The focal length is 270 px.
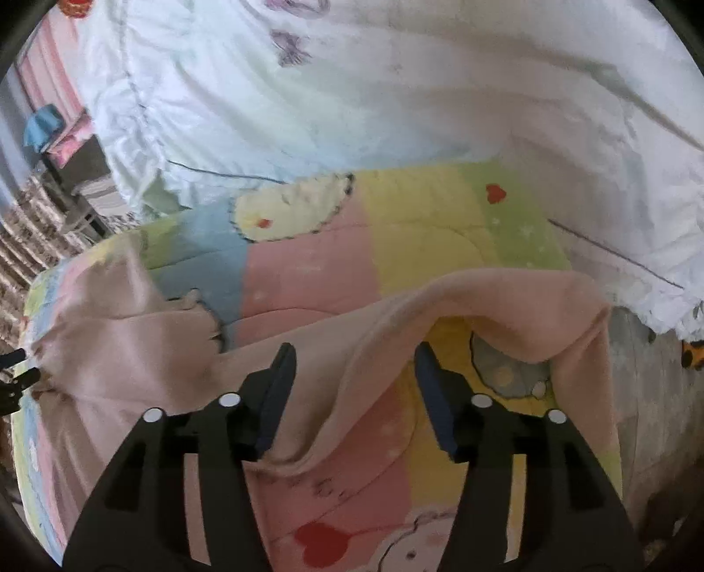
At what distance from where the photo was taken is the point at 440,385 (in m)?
0.083

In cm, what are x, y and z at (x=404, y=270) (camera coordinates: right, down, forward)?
(4.1, -0.8, 21.1)

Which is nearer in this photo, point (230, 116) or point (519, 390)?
point (519, 390)

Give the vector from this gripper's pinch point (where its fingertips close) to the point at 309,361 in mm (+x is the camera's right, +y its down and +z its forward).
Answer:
(-28, 14, 35)

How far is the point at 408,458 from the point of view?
0.463 ft

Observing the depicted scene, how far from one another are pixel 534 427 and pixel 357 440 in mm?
119

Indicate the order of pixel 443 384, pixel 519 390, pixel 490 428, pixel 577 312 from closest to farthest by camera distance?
pixel 490 428 → pixel 443 384 → pixel 577 312 → pixel 519 390

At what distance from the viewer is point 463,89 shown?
0.762 ft

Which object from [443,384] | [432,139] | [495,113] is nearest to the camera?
[443,384]

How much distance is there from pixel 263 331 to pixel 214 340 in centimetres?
4.4

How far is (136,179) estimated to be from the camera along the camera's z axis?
0.417 meters

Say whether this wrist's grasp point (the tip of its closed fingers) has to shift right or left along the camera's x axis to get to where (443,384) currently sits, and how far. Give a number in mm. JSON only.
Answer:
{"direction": "right", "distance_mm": 30}

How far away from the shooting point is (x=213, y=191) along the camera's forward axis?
0.429 metres

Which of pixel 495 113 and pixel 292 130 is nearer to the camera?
pixel 495 113

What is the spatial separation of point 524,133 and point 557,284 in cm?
24.4

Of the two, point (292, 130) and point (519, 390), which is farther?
point (292, 130)

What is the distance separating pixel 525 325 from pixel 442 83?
0.268m

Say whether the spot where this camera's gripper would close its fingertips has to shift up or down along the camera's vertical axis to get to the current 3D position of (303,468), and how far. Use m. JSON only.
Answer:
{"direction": "down", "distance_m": 0.079}

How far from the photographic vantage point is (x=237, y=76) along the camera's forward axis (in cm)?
25.6

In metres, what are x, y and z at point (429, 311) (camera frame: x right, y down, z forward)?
(0.039, 0.015, 0.132)

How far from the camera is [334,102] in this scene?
28.4cm

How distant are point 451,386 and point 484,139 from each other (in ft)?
1.050

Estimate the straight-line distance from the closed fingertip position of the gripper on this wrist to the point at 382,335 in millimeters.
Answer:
17

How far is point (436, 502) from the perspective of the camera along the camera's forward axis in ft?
0.399

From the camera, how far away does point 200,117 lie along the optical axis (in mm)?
309

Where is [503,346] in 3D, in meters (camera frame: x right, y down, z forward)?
(0.095, 0.041, 0.148)

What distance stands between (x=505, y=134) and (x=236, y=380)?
1.254 ft
